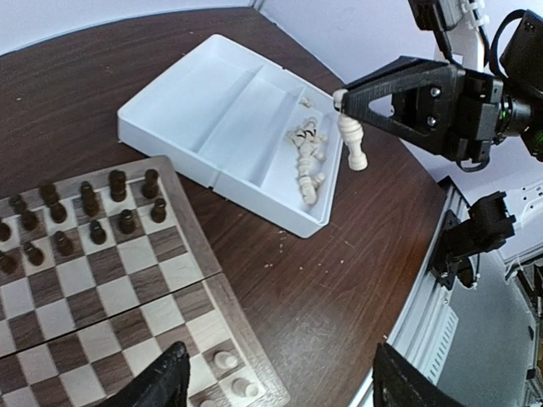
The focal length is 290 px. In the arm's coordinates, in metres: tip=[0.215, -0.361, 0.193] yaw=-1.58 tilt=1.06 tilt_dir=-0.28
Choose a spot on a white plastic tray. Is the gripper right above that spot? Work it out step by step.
White plastic tray: pixel (208, 86)
Spot straight below the gripper: (200, 364)
Error right in the picture ≈ -0.047 m, after correcting for the viewing angle (in raw pixels, the point is right of the landing spot)
Error up in the picture ≈ 0.376 m
Picture right, in the arm's axes = (cos(yaw), sin(yaw)) = (cos(-1.58), sin(-1.58)) = (-0.009, -1.000)
Picture up, in the arm's axes = (-sin(yaw), cos(yaw)) = (1.000, -0.009)
Move = error right · picture right + error up · picture up = -0.047 · (-0.009, -1.000) + 0.376 · (1.000, -0.009) = (0.376, 0.044) m
Goal = tip + move = (0.215, -0.361) + (0.376, 0.044) = (0.591, -0.317) m
Distance to move = √(0.376² + 0.044²) = 0.379 m
Lined up (within 0.02 m)? 0.379 ≥ 0.02, so no
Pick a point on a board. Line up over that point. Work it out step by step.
Board: pixel (89, 315)
Spot straight below the gripper: (200, 364)
Error right in the picture ≈ -0.099 m
Error up in the picture ≈ 0.023 m
Picture right, in the arm's axes = (cos(yaw), sin(yaw)) = (cos(-1.58), sin(-1.58)) = (-0.009, -1.000)
Picture up, in the arm's axes = (-sin(yaw), cos(yaw)) = (1.000, -0.009)
Move = error right · picture right + error up · picture up = -0.099 · (-0.009, -1.000) + 0.023 · (1.000, -0.009) = (0.024, 0.099) m
Goal = tip + move = (0.215, -0.361) + (0.024, 0.099) = (0.239, -0.262) m
Distance to move = √(0.024² + 0.099²) = 0.102 m
Lined up before moving (within 0.02 m)? 0.102 ≥ 0.02, so no
